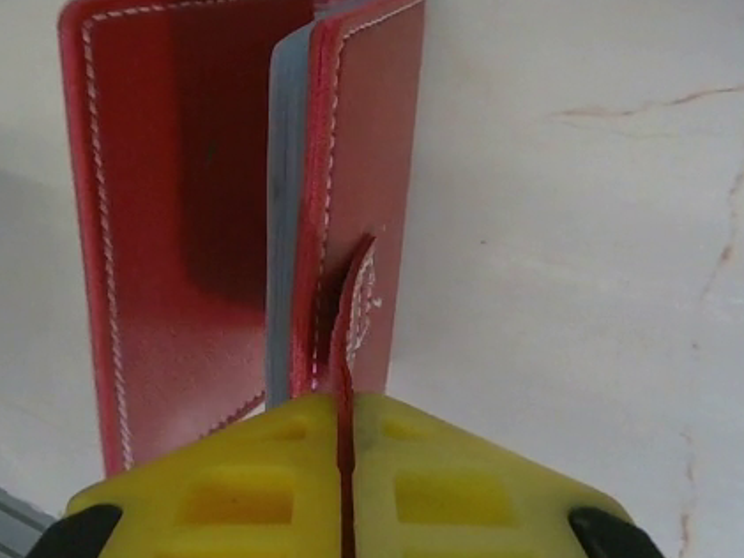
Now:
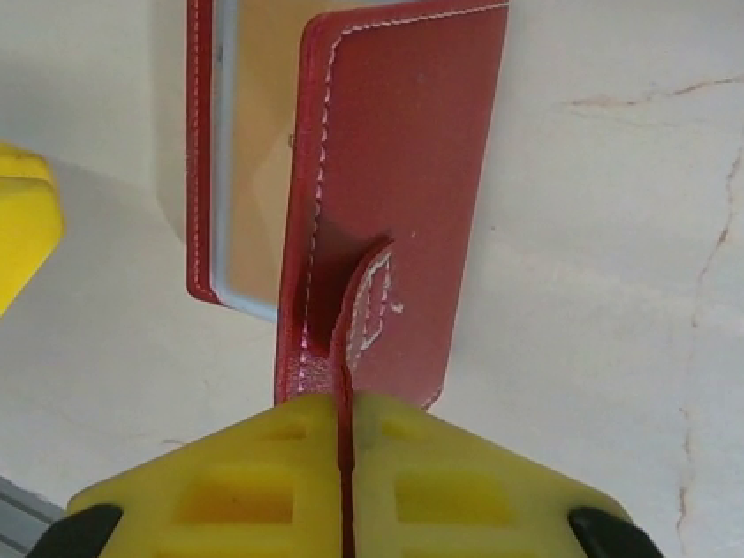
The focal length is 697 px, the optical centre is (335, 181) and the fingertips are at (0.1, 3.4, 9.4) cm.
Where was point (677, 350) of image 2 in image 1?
[679, 369]
